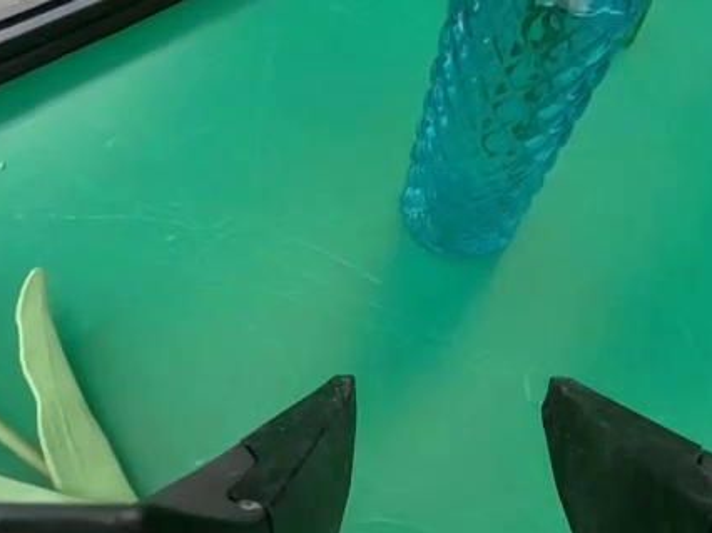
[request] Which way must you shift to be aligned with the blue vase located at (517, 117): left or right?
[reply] right
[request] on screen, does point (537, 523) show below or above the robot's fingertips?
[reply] below
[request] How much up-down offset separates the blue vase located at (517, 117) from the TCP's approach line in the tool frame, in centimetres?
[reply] 5.3 up
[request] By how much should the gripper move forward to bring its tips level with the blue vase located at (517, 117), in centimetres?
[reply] 7.9
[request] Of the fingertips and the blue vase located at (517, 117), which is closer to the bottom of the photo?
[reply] the fingertips
